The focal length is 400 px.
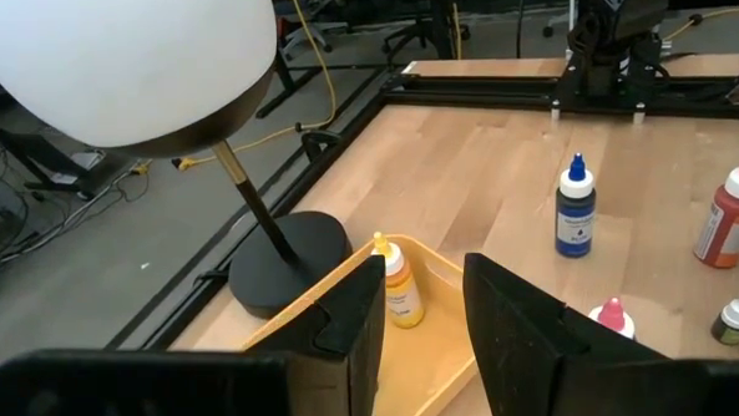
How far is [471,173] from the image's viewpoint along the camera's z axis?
21.71 inches

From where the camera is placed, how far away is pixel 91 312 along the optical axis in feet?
5.930

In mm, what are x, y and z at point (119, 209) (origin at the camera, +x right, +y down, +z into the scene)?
(-1487, 11, 2422)

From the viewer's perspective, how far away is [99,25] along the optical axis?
23.6cm

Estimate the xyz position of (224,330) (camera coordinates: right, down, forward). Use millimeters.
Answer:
(-165, 140, 464)

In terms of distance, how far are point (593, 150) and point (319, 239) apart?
1.223 ft

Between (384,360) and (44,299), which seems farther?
(44,299)

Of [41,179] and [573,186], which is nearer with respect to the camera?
[573,186]

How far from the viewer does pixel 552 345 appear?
0.201 feet

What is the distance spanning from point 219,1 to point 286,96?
283.5cm

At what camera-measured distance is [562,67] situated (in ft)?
2.228

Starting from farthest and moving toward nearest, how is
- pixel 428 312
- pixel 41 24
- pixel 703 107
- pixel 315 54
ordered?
1. pixel 315 54
2. pixel 703 107
3. pixel 428 312
4. pixel 41 24

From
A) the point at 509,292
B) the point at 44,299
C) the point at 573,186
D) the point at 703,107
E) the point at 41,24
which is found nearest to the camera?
the point at 509,292

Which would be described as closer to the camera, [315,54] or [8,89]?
[8,89]

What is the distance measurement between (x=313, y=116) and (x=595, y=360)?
271.8 cm

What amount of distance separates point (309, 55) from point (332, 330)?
3743 mm

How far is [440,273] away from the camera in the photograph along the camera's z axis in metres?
0.364

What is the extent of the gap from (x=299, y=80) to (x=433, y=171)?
2.763 m

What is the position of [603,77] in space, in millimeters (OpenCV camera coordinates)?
(319, -177, 536)

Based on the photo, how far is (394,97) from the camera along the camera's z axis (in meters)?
0.751

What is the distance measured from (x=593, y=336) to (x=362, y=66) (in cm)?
314.8

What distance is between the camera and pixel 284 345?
0.061 m

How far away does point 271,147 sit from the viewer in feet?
8.248
